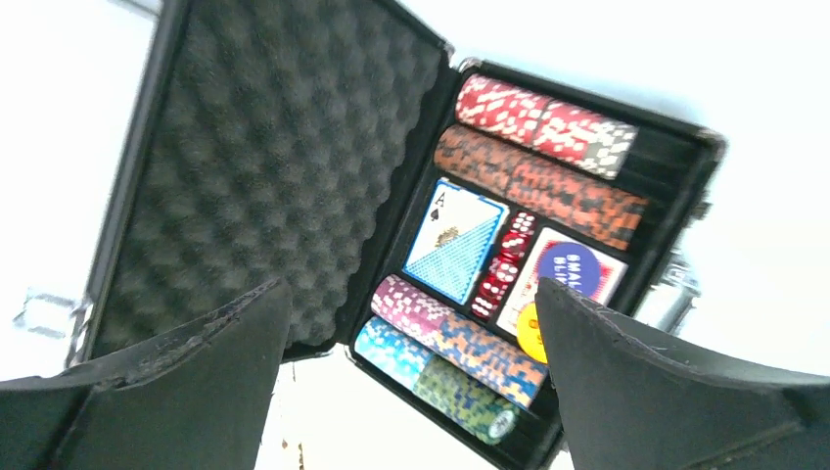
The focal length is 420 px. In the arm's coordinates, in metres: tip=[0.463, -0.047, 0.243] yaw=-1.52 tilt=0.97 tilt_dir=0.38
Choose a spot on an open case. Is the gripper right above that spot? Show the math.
Open case: pixel (274, 147)
Where the gripper would land: (527, 262)
Error right in the image: about -0.137 m
Error up in the image: about 0.078 m
Image right, in the arm's axes = (cos(yaw), sin(yaw)) = (cos(-1.52), sin(-1.52)) = (0.051, -0.999)
Image up, in the arm's axes = (-sin(yaw), cos(yaw)) = (0.999, 0.051)
Move = error right * image right + error up * image up = -0.137 * (0.051, -0.999) + 0.078 * (0.999, 0.051) = (0.071, 0.141) m
New position = tip + move = (0.463, -0.047) + (0.071, 0.141) = (0.534, 0.094) m
Length of the move = sqrt(0.071^2 + 0.141^2) = 0.158 m
Lined up (within 0.02 m)? 0.158 >= 0.02, so no
